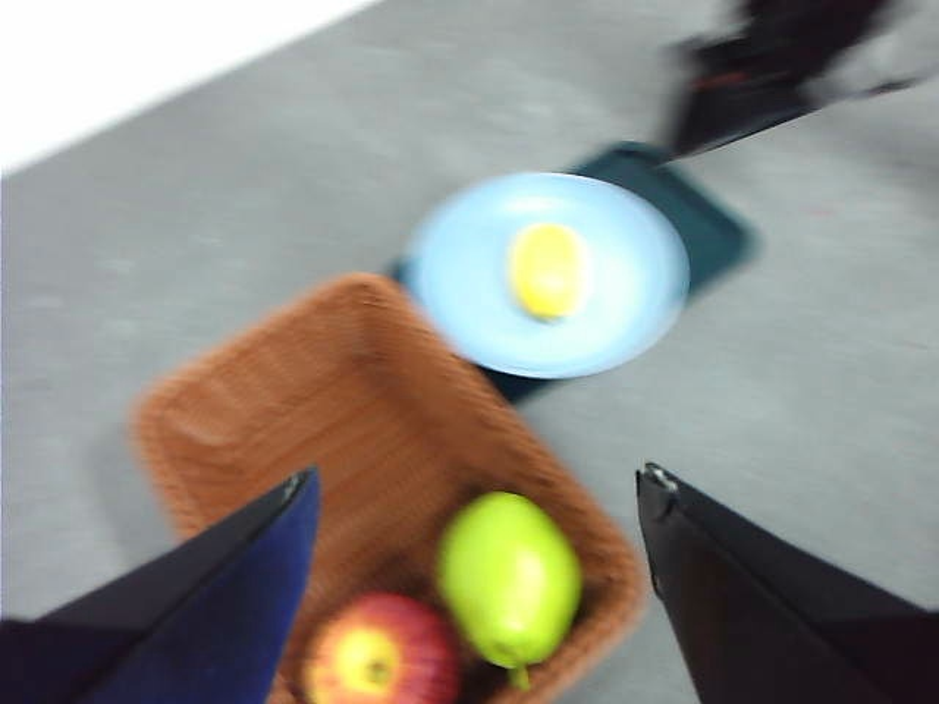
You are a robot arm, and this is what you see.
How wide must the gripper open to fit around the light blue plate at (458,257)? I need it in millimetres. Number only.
230

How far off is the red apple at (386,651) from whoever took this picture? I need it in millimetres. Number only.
58

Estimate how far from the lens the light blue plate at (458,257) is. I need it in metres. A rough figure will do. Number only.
0.55

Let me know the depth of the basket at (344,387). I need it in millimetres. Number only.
492

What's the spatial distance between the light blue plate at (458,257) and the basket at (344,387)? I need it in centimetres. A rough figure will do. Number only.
15

